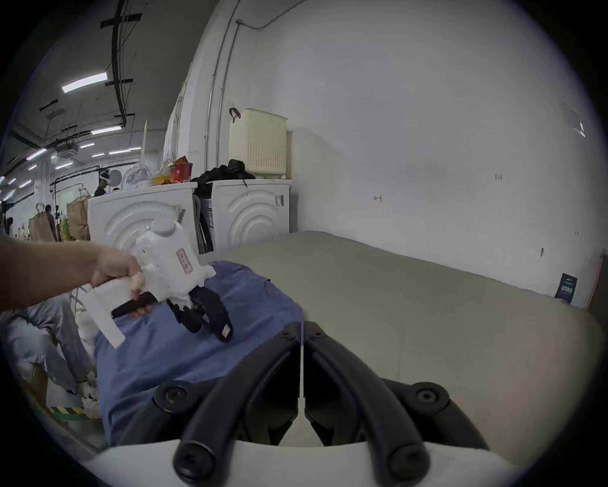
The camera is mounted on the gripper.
the point at (207, 154) camera distance: 62.2in
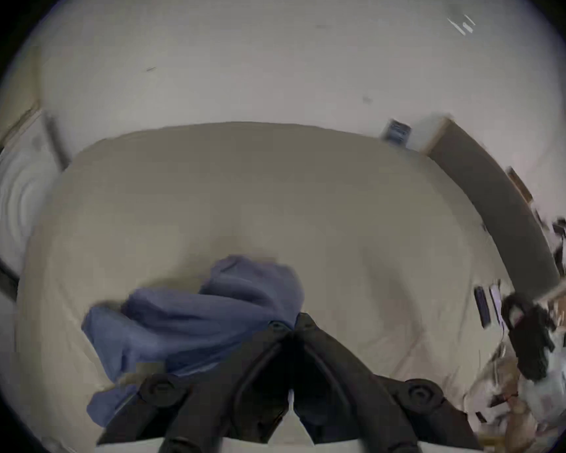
the point at (329, 94) camera distance: 27.9in
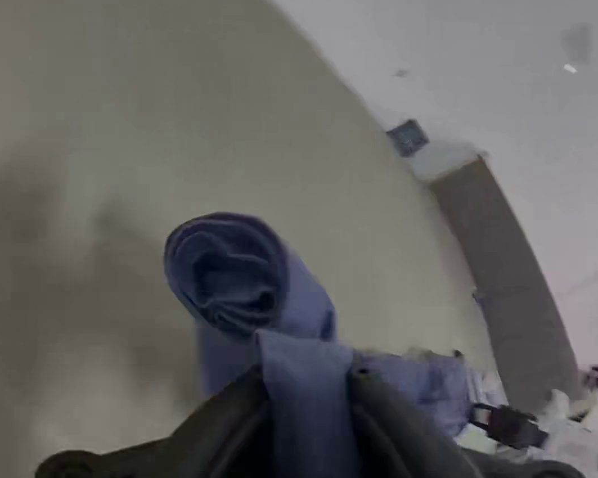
the point at (124, 141) camera distance: 9.0in
